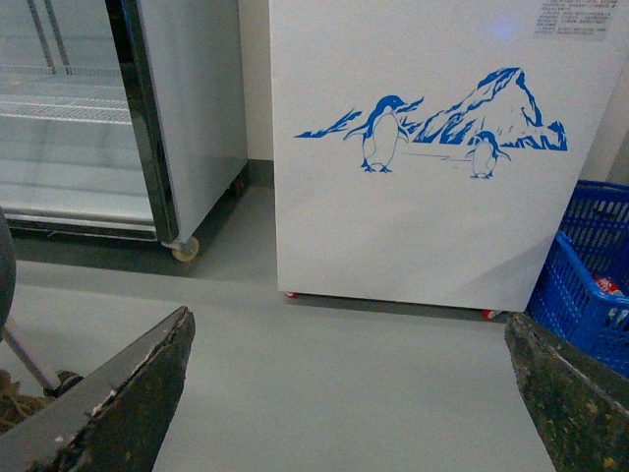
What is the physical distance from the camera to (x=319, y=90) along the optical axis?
610mm

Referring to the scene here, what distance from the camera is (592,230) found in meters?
0.856

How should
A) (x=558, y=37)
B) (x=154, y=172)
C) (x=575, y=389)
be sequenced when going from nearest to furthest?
1. (x=575, y=389)
2. (x=558, y=37)
3. (x=154, y=172)

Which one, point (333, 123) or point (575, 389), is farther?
point (333, 123)

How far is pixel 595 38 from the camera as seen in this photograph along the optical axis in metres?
0.540

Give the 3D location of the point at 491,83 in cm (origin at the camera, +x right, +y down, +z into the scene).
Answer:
(26.4, -23.6, 57.9)

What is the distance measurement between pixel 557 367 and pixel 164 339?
0.082 metres

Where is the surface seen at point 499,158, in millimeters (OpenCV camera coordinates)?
(302, -135, 635)

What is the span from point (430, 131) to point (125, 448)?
634mm

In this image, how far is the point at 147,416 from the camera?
0.078m

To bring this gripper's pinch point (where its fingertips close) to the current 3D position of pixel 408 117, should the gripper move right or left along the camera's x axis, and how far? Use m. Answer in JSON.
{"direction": "right", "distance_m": 0.140}

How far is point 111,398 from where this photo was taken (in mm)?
67

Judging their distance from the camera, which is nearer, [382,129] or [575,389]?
[575,389]

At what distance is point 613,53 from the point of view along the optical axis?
1.787ft

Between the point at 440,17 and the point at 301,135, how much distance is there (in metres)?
0.265

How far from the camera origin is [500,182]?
656 mm

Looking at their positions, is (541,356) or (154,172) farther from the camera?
(154,172)

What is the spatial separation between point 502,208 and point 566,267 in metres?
0.163

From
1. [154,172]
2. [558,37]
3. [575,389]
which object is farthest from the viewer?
[154,172]

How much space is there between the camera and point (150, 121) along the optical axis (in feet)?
2.364

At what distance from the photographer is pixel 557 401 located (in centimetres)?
8.1

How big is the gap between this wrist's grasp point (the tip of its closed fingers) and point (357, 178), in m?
0.600

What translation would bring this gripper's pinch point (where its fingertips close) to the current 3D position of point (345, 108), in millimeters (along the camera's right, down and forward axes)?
(40, -232, 518)

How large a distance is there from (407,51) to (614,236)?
2.142ft

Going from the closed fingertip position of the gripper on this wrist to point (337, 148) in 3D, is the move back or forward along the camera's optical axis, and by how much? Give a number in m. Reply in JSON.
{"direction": "forward", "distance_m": 0.555}

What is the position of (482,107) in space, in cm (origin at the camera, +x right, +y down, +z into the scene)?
(25.7, -20.5, 59.7)

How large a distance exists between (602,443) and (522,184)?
0.667 metres
